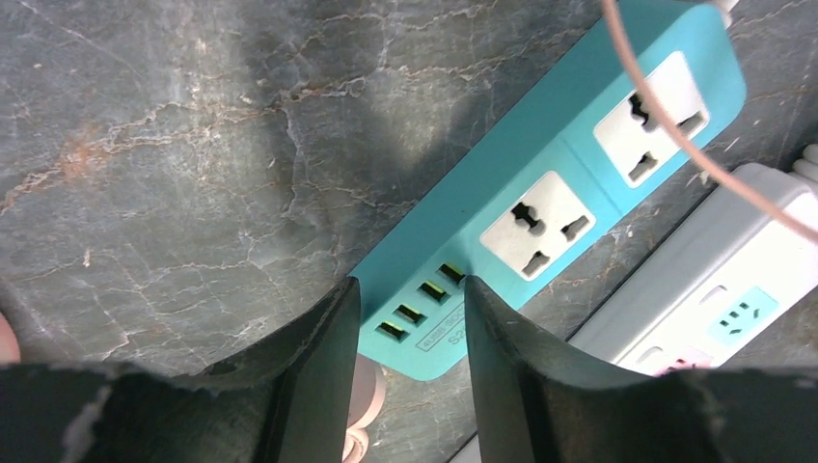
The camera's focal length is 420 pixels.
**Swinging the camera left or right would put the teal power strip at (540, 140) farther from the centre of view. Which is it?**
left

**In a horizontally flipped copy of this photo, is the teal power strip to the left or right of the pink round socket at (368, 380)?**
left

